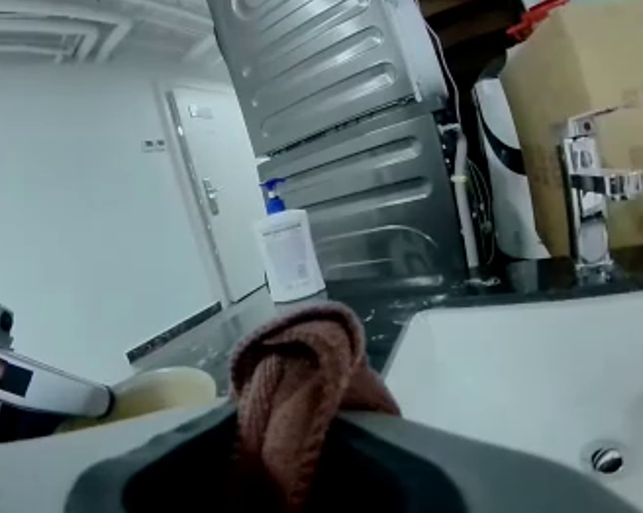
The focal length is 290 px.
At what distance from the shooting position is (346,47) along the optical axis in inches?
25.03

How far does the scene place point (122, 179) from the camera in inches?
70.51

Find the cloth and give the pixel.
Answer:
(295,376)

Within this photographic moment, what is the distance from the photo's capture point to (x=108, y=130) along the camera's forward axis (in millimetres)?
1710

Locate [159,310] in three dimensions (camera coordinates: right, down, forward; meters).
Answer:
(-1.183, 0.408, 1.958)

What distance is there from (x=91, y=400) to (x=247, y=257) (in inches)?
107.37

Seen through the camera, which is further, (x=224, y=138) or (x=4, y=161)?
(x=224, y=138)

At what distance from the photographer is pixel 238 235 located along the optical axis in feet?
8.969

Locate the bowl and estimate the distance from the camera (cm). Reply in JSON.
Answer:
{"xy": [155, 390], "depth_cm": 19.3}

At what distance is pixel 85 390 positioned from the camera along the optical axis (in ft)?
0.505

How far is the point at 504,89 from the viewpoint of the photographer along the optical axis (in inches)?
27.90

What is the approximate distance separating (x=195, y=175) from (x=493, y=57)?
2.508m

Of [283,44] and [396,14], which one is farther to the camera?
[283,44]

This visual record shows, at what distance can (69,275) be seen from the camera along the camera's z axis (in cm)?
141.3

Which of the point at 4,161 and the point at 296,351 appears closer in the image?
the point at 296,351

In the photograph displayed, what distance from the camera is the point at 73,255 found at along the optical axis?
1445mm

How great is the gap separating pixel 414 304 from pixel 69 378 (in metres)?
0.357

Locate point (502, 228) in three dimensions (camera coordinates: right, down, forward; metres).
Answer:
(0.822, -0.125, 1.279)

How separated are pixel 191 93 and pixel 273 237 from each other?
8.887ft
